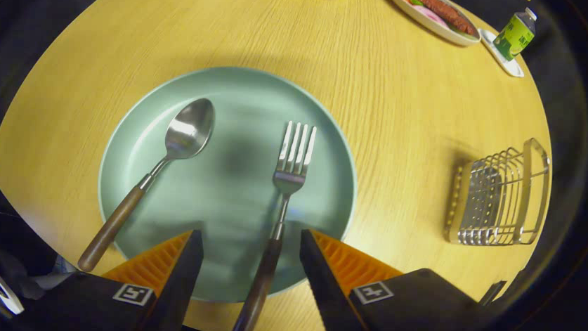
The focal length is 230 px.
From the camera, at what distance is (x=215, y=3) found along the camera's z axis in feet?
0.793

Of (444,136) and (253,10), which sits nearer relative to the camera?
(444,136)

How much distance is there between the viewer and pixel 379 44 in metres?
0.242

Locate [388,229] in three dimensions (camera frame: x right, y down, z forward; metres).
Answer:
(0.086, 0.066, 0.189)

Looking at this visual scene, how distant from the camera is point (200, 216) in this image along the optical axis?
171mm

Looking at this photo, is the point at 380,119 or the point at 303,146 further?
the point at 380,119

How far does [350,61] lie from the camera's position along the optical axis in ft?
0.751

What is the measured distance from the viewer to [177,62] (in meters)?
0.209

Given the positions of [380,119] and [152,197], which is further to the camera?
[380,119]

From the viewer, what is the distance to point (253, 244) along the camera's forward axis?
17.0 centimetres

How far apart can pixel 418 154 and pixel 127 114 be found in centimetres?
27.7

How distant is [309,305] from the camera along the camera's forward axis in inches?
6.64

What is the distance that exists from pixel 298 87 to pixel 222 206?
0.417 feet

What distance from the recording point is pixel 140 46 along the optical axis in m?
0.211

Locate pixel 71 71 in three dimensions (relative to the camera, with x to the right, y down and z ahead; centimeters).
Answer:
(-32.5, -15.6, 19.0)

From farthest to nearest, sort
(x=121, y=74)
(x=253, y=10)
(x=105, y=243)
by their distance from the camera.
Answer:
(x=253, y=10) > (x=121, y=74) > (x=105, y=243)

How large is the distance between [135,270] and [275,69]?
0.228 meters

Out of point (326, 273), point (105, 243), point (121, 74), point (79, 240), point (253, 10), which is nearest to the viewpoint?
point (326, 273)

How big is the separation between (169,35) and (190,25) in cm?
3.2

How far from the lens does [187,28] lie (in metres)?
0.224

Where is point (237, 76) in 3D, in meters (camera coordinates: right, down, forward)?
(-0.047, -0.089, 0.184)

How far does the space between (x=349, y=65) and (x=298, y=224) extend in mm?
193

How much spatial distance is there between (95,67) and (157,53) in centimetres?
10.5
